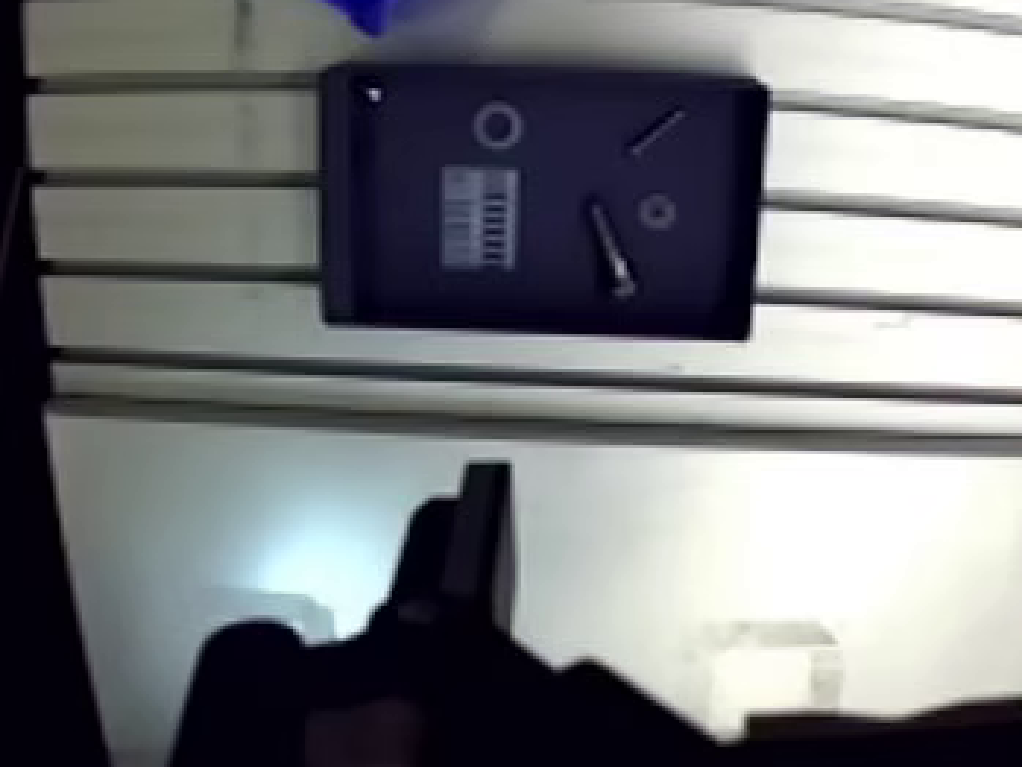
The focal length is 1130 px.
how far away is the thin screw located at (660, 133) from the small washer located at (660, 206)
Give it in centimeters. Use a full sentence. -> The distance of the small washer located at (660, 206) from the thin screw located at (660, 133) is about 3.7 centimeters.
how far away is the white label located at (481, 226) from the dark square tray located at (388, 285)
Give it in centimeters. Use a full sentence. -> The distance of the dark square tray located at (388, 285) from the white label located at (481, 226) is about 5.6 centimeters.
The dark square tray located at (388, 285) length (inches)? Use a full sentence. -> Along its longest axis, the dark square tray located at (388, 285) measures 8.3 inches.
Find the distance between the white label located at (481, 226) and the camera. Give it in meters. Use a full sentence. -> Along the camera's viewing axis, the white label located at (481, 226) is 0.549 meters out.
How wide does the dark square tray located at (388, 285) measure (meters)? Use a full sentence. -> The true width of the dark square tray located at (388, 285) is 0.133 meters.
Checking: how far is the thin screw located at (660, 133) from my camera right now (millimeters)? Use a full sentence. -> The thin screw located at (660, 133) is at a depth of 533 millimeters.
